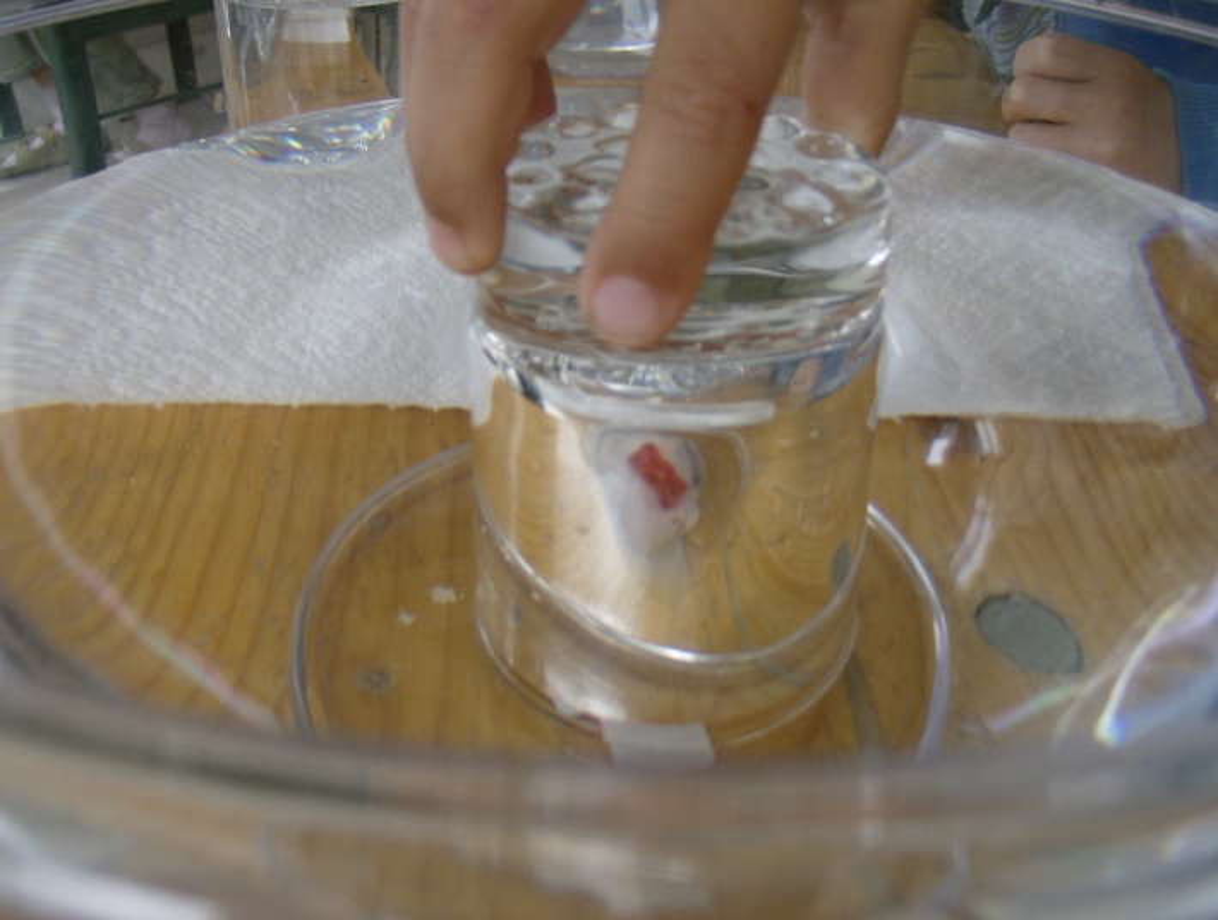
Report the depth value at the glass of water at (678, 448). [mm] about 278 millimetres
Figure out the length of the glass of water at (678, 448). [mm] about 95 millimetres
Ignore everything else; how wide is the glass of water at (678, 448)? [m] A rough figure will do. about 0.06 metres
